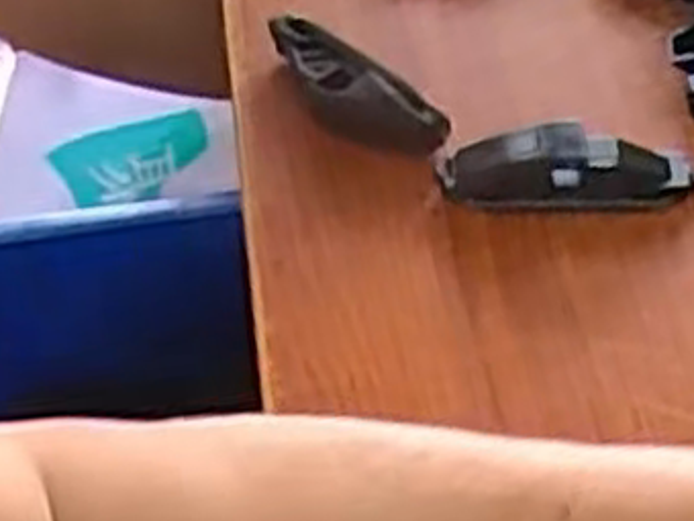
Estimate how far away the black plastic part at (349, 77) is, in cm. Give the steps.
Edge pixels: (268, 25), (448, 138)
Real size ≈ 7.2 cm
Apparent size = sqrt((448 - 268)^2 + (138 - 25)^2) = 213 px
Focal length ≈ 1480 px
Depth = focal length * real size / apparent size = 1480 * 7.2 / 213 = 50.0 cm
